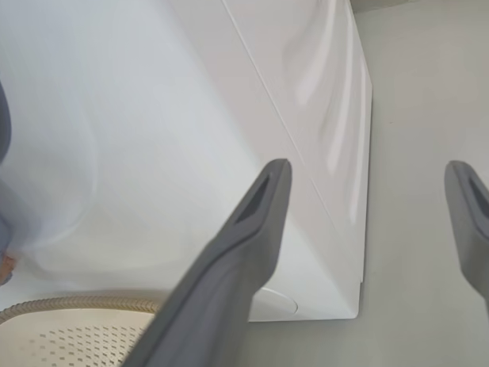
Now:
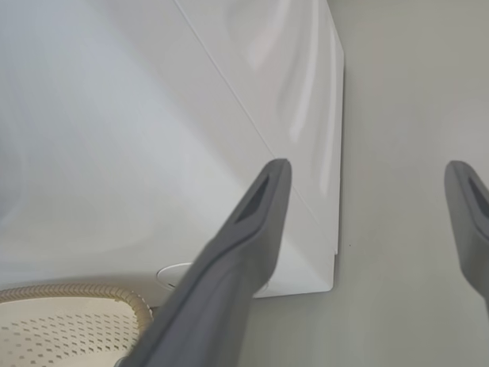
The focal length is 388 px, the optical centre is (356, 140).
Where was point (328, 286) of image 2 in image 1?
[353, 313]
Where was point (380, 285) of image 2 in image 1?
[404, 315]
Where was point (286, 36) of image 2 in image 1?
[326, 73]
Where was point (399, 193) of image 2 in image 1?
[423, 225]
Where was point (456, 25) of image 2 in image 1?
[482, 63]
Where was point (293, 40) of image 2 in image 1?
[332, 76]
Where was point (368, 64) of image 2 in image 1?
[395, 97]
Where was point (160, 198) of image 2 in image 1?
[212, 221]
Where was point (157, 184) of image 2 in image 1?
[212, 208]
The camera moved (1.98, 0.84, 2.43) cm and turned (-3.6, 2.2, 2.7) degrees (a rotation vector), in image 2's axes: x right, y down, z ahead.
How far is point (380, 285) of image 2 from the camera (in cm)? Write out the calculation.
In image 1: (404, 315)
Lens distortion: small
With the camera's turn undone = (404, 315) rotated by (3.6, -2.2, -2.7) degrees = (395, 284)
Shift in x = 395 − 380 = 15 px
Pixels from centre = 395 − 356 = 39 px
Depth = (focal length × move right − pixels from centre × move ahead) ÷ shift = (388 × 1.98 − 39 × 2.43) ÷ 15 = (768.24 − 94.77) ÷ 15 = 673.47 ÷ 15 = 44.9 cm
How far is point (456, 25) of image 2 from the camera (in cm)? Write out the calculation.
In image 1: (482, 63)
Lens distortion: small
With the camera's turn undone = (482, 63) rotated by (3.6, -2.2, -2.7) degrees = (463, 33)
Shift in y = 33 − 25 = 8 px, too small to triangulate
Depth ≈ 73.2 cm
